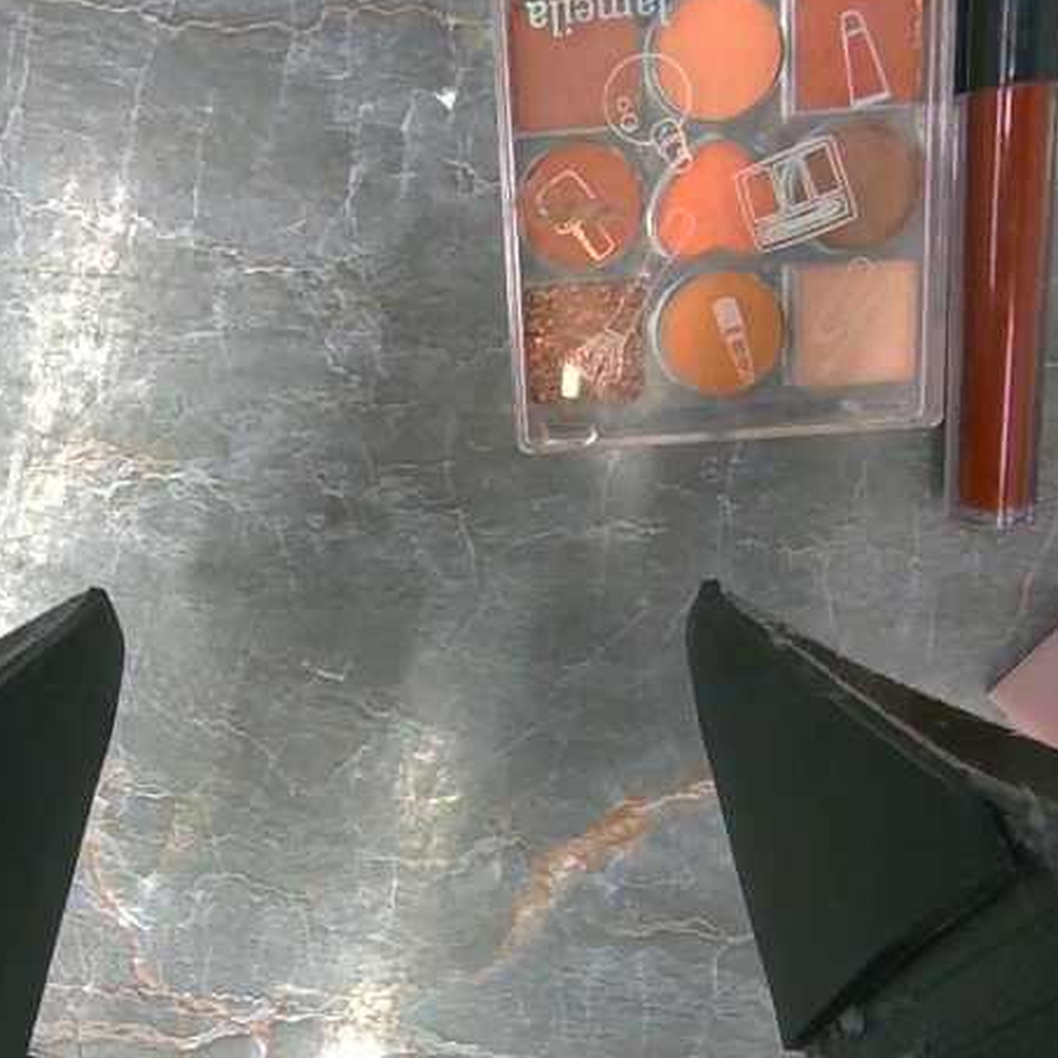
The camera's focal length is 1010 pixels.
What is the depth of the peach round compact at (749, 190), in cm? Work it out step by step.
True size ≈ 6.7 cm
Edge pixels: (505, 203), (950, 180)
Size in the image = √((950 - 505)² + (203 - 180)²) = 446 px
Depth = focal length × true size / size in the image = 1010 × 6.7 / 446 = 15.2 cm
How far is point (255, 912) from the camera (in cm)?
18.9
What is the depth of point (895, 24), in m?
0.14
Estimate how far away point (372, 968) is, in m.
0.19
